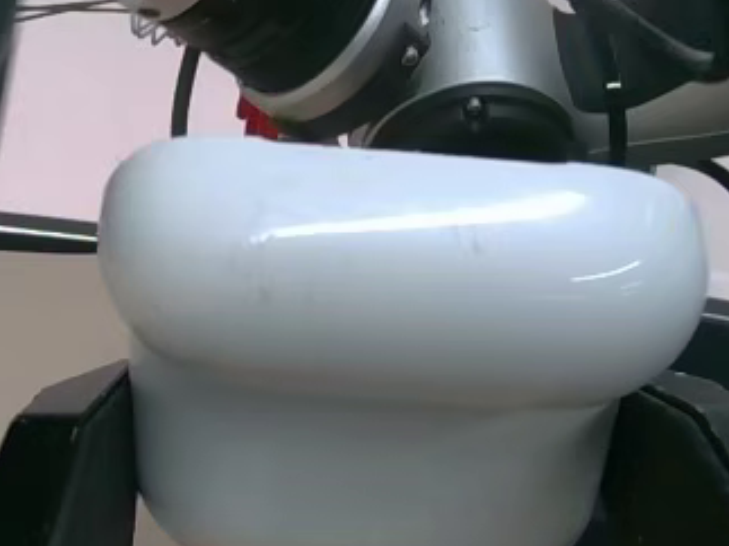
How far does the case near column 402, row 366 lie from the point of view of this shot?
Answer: 7.7 centimeters.
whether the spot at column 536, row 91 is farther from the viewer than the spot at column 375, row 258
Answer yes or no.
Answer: Yes.
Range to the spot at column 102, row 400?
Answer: 8.6 centimeters.
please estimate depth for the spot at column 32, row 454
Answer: 7.5 centimeters.
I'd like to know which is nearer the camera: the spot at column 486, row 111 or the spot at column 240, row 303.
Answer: The spot at column 240, row 303.
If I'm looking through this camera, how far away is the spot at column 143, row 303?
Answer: 7.7 centimeters.
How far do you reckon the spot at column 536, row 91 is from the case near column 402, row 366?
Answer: 19.2 centimeters.
